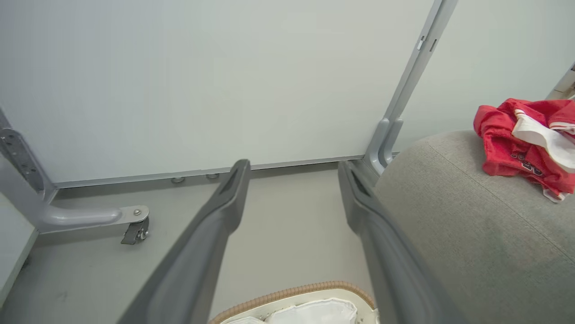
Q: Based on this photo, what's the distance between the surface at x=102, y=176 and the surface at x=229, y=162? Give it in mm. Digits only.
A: 325
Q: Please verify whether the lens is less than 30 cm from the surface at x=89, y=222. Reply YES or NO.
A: NO.
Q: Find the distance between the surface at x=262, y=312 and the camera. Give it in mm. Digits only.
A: 344
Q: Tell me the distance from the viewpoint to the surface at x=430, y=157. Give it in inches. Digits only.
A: 17.6
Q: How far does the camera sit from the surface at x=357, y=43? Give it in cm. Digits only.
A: 55.5
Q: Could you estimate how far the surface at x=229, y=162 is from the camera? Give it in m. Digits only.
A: 0.650
